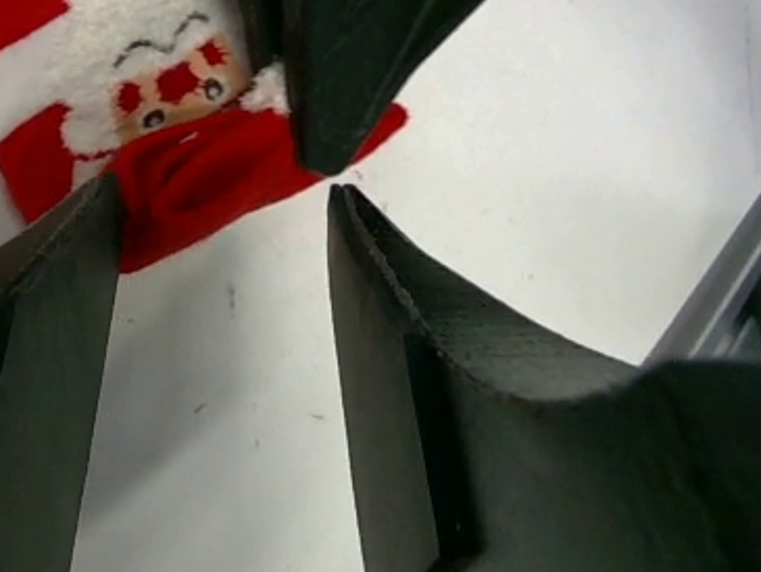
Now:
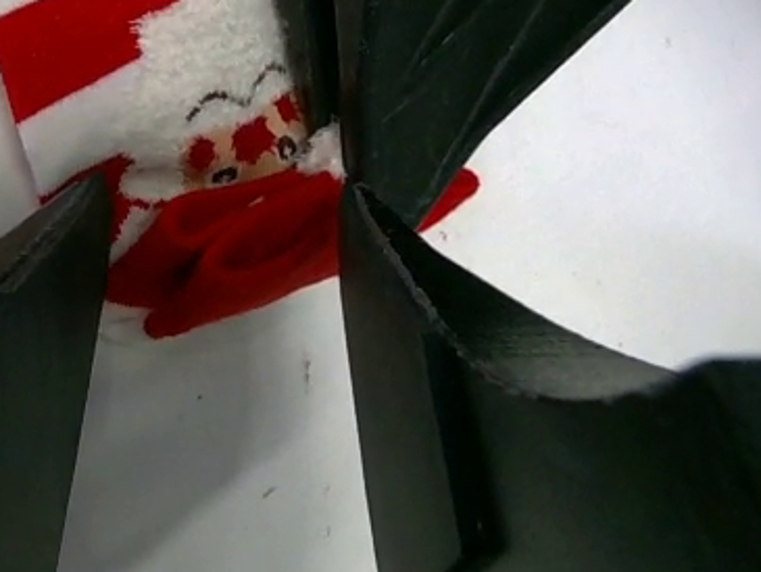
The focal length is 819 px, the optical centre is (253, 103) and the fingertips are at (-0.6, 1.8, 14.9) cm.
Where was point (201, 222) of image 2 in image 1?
[147, 168]
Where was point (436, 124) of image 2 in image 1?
[371, 60]
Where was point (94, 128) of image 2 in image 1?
[30, 77]
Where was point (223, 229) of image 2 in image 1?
[169, 174]
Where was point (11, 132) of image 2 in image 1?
out of view
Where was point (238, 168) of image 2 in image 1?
[165, 109]
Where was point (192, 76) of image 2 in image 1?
[118, 26]
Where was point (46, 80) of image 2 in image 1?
out of view
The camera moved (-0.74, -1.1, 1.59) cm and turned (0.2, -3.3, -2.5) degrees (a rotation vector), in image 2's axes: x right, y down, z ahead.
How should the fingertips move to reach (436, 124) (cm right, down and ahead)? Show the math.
Same point in image 1: (371, 60)
Lens distortion: small
Corrected for the turn = (371, 60) rotated by (-0.2, 3.3, 2.5) degrees = (421, 69)
Disparity in y = 69 - 124 = -55 px
Pixels from centre = 69 - 103 = -34 px
Depth = (focal length * move down - pixels from centre * move ahead) / disparity = (819 * (-1.1) - (-34) * 1.59) / (-55) = (-900.9 - (-54.06)) / (-55) = -846.84 / (-55) = 15.4 cm
Right of the camera = (x - centre x) * depth / focal length = (436 - 253) * 15.4 / 819 = 3.4 cm
Down from the camera = (y - centre y) * depth / focal length = (124 - 103) * 15.4 / 819 = 0.4 cm
From the fingertips = (right, down, depth) - fingertips = (3.4, 0.4, 15.4) - (-0.6, 1.8, 14.9) = (4.0, -1.4, 0.5) cm
Between the fingers? maybe
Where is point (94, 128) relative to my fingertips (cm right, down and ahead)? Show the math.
Same point in image 1: (30, 77)
Lens distortion: small
Corrected for the turn = (30, 77) rotated by (-0.2, 3.3, 2.5) degrees = (81, 72)
Disparity in y = 72 - 128 = -56 px
Pixels from centre = 72 - 103 = -31 px
Depth = (focal length * move down - pixels from centre * move ahead) / disparity = (819 * (-1.1) - (-31) * 1.59) / (-56) = (-900.9 - (-49.29)) / (-56) = -851.61 / (-56) = 15.2 cm
Right of the camera = (x - centre x) * depth / focal length = (94 - 253) * 15.2 / 819 = -3.0 cm
Down from the camera = (y - centre y) * depth / focal length = (128 - 103) * 15.2 / 819 = 0.5 cm
From the fingertips = (right, down, depth) - fingertips = (-3.0, 0.5, 15.2) - (-0.6, 1.8, 14.9) = (-2.4, -1.3, 0.3) cm
Between the fingers? maybe
